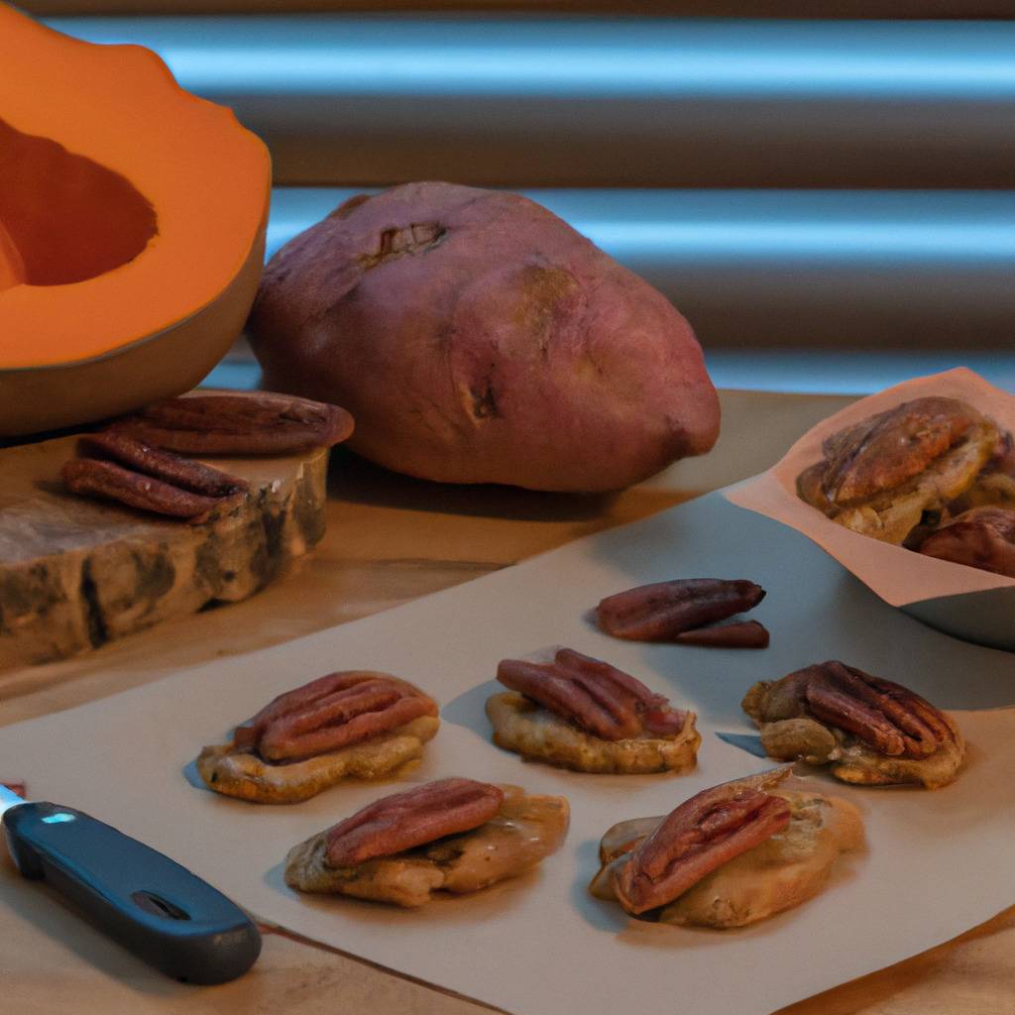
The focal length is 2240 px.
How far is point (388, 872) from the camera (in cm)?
33.7
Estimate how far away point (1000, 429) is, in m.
0.421
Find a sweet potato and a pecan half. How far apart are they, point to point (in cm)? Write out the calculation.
Sweet potato: at (484, 341), depth ~ 46.1 cm
Pecan half: at (238, 424), depth ~ 44.8 cm
Gap across the image ~ 5.2 cm
Depth gap = 46.1 - 44.8 = 1.3 cm
Distance = sqrt(gap across the image**2 + depth gap**2) = sqrt(5.2**2 + 1.3**2) = 5.4 cm
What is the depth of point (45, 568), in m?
0.399
